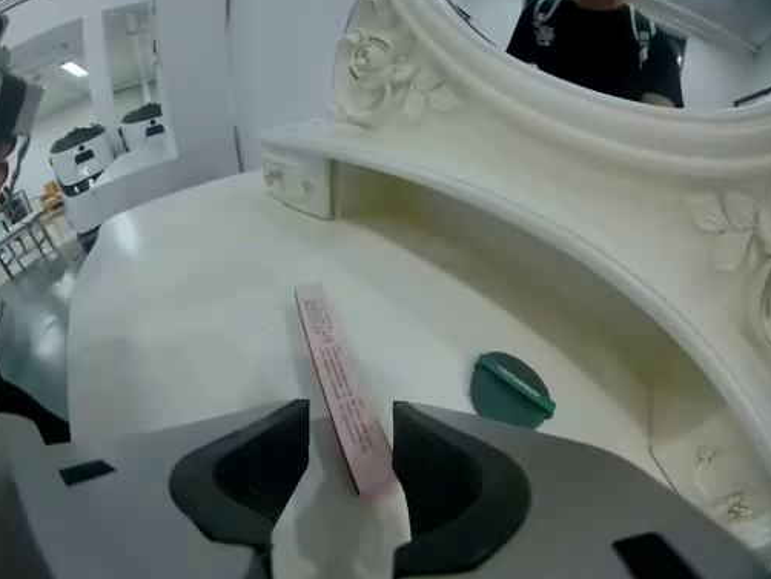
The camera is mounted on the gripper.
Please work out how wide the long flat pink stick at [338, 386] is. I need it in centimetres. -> I'd say 2.3 centimetres.
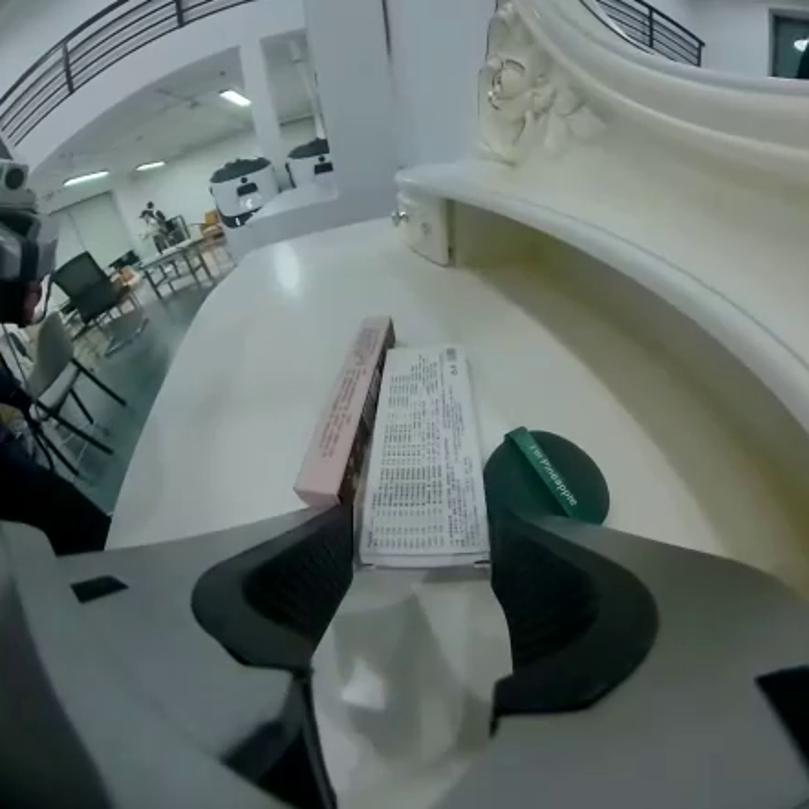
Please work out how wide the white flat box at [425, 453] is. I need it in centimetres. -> I'd say 5.2 centimetres.
